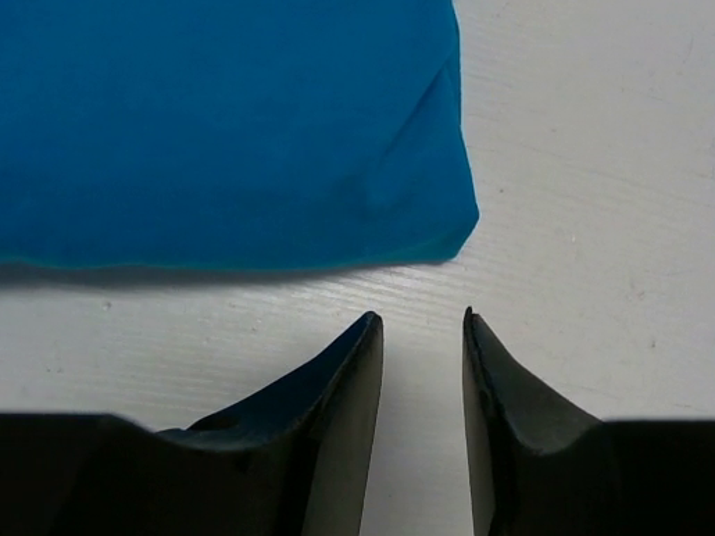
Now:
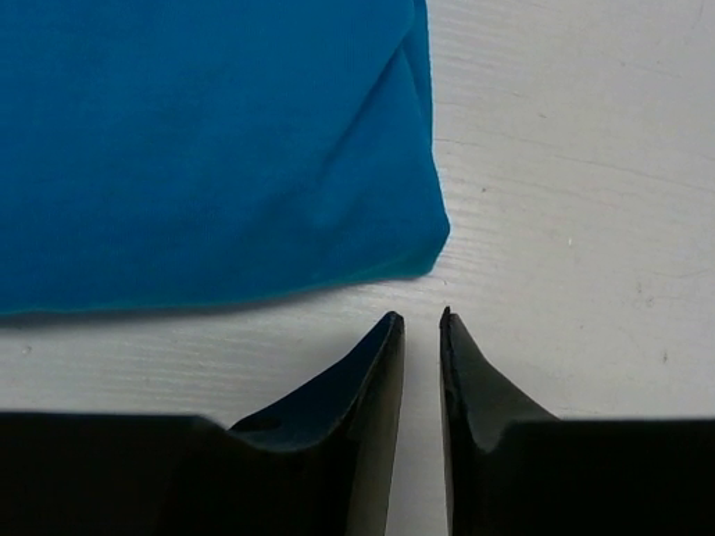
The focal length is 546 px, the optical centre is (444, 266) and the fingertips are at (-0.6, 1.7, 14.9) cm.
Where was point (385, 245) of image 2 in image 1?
[422, 228]
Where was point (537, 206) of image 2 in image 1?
[547, 207]
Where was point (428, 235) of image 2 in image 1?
[461, 220]
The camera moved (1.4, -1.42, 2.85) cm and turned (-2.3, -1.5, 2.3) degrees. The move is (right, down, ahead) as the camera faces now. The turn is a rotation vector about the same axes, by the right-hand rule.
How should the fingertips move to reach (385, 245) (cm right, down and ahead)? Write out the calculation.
Same point in image 1: (422, 228)
Lens distortion: small
With the camera's turn undone = (422, 228) rotated by (2.3, 1.5, -2.3) degrees = (434, 207)
Disparity in x = 434 - 385 = 49 px
Pixels from centre = 434 - 444 = -10 px
Depth = (focal length * move right - pixels from centre * move ahead) / disparity = (546 * 1.4 - (-10) * 2.85) / 49 = (764.4 - (-28.5)) / 49 = 792.9 / 49 = 16.2 cm
Right of the camera = (x - centre x) * depth / focal length = (385 - 444) * 16.2 / 546 = -1.8 cm
Down from the camera = (y - centre y) * depth / focal length = (245 - 266) * 16.2 / 546 = -0.6 cm
From the fingertips = (right, down, depth) - fingertips = (-1.8, -0.6, 16.2) - (-0.6, 1.7, 14.9) = (-1.2, -2.3, 1.3) cm
If I closed now, would that point be between the fingertips? no
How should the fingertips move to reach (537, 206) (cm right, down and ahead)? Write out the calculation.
Same point in image 1: (547, 207)
Lens distortion: small
With the camera's turn undone = (547, 207) rotated by (2.3, 1.5, -2.3) degrees = (560, 180)
Disparity in y = 180 - 206 = -26 px
Pixels from centre = 180 - 266 = -86 px
Depth = (focal length * move down - pixels from centre * move ahead) / disparity = (546 * (-1.42) - (-86) * 2.85) / (-26) = (-775.32 - (-245.1)) / (-26) = -530.22 / (-26) = 20.4 cm
Right of the camera = (x - centre x) * depth / focal length = (537 - 444) * 20.4 / 546 = 3.5 cm
Down from the camera = (y - centre y) * depth / focal length = (206 - 266) * 20.4 / 546 = -2.2 cm
From the fingertips = (right, down, depth) - fingertips = (3.5, -2.2, 20.4) - (-0.6, 1.7, 14.9) = (4.1, -3.9, 5.5) cm
If I closed now, would that point be between the fingertips? no
